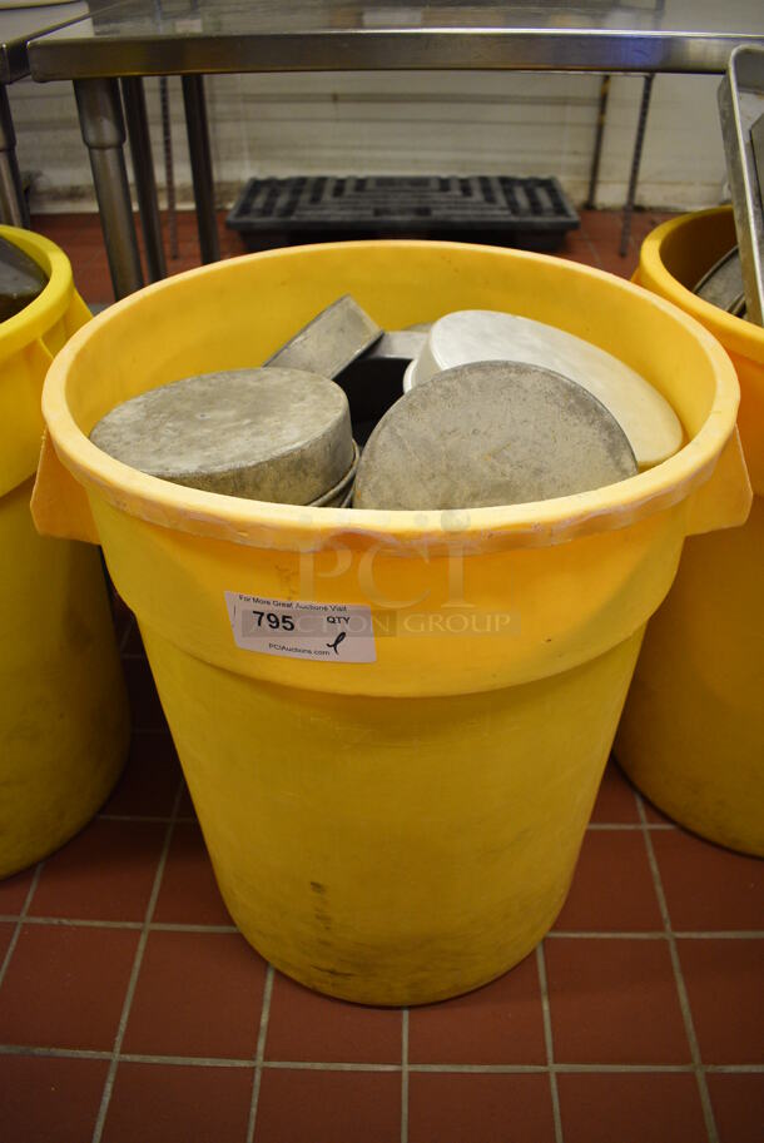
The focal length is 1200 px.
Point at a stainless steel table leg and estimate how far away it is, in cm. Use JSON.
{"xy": [109, 179], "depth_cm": 136.5}
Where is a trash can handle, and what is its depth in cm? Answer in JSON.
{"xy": [60, 500], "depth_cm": 104.3}
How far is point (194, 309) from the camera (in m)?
1.267
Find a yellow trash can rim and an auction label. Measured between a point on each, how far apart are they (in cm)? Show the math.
Yellow trash can rim: at (388, 526), depth ≈ 82.4 cm
Auction label: at (302, 629), depth ≈ 90.0 cm
Difference in the image plane ≈ 9.8 cm
Depth difference = 90.0 - 82.4 = 7.6 cm
Total distance = √(difference in the image plane² + depth difference²) = √(9.8² + 7.6²) = 12.4 cm
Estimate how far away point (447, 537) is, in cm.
82.7
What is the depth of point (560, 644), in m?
0.934
